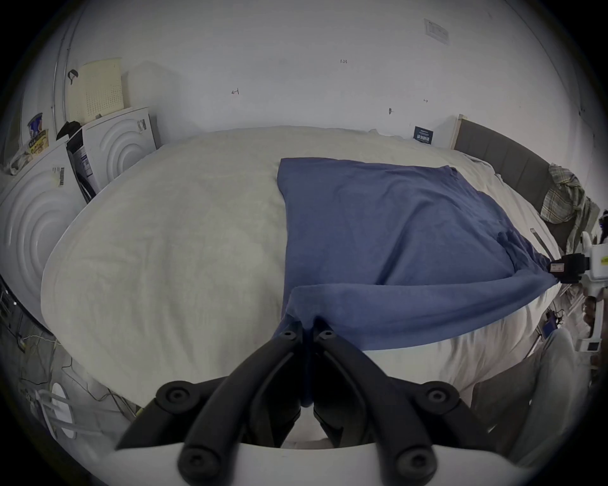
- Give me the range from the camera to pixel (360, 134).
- Looking through the camera, pixel (360, 134) is about 29.7 inches away.
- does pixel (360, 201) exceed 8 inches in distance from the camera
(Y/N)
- Y
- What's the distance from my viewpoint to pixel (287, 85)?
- Seen from the camera, pixel (287, 85) lies at a depth of 31.0 inches.
